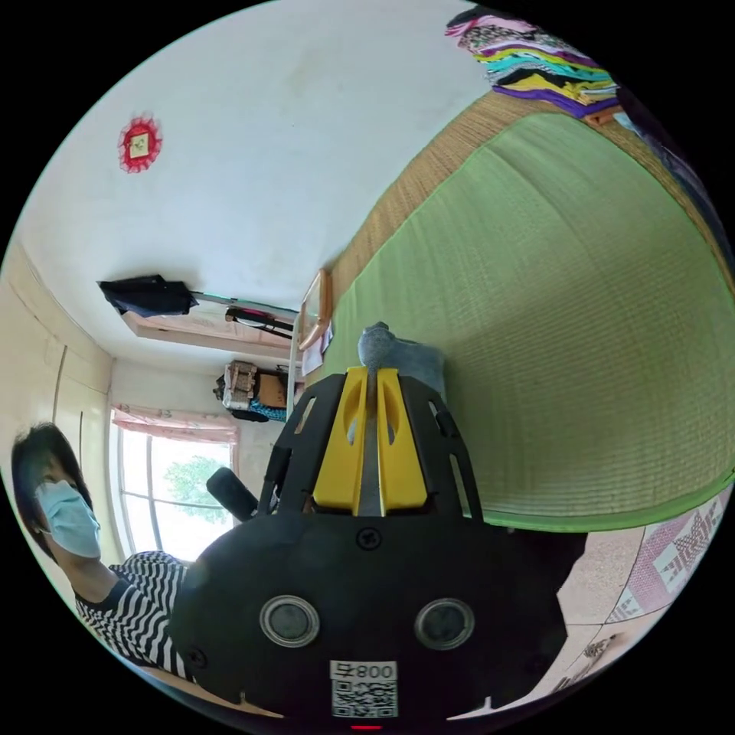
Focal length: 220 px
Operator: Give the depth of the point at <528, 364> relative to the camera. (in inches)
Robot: 13.8 inches
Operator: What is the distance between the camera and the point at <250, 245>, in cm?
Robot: 119.4 centimetres
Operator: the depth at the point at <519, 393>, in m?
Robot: 0.361 metres
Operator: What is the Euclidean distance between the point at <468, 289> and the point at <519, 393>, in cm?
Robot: 28.8 centimetres
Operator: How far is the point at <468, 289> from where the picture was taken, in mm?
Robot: 494 millimetres
